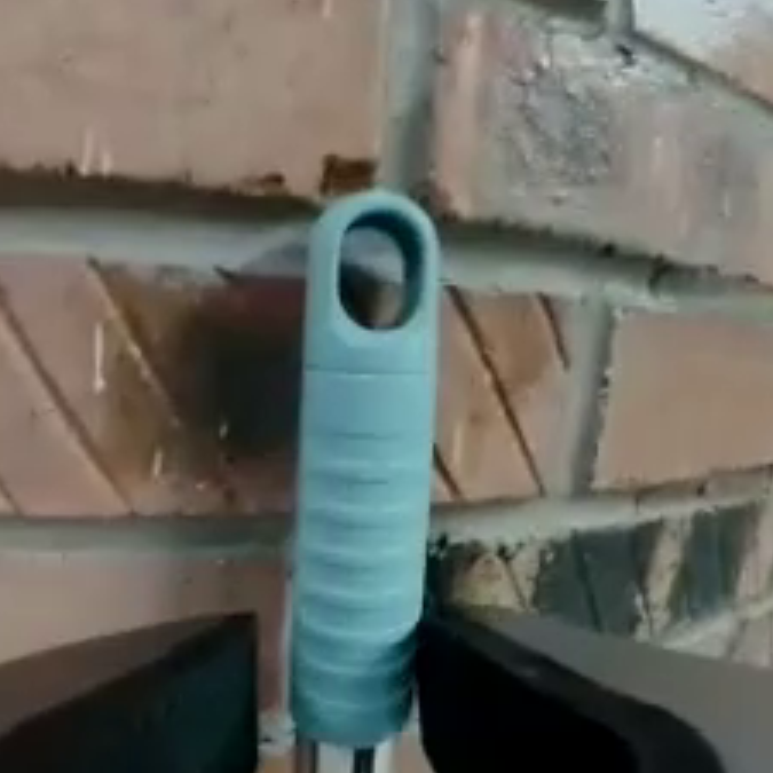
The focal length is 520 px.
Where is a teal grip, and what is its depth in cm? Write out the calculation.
Pixel: (365, 379)
Opposite edges: (300, 467), (431, 473)
Size in the image = sqrt((431 - 300)**2 + (473 - 467)**2) = 131 px
True size ~ 2.3 cm
Distance = focal length * true size / size in the image = 520 * 2.3 / 131 = 9.1 cm
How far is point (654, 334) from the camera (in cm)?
12.5
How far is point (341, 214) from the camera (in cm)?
8.9
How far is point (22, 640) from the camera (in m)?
0.089
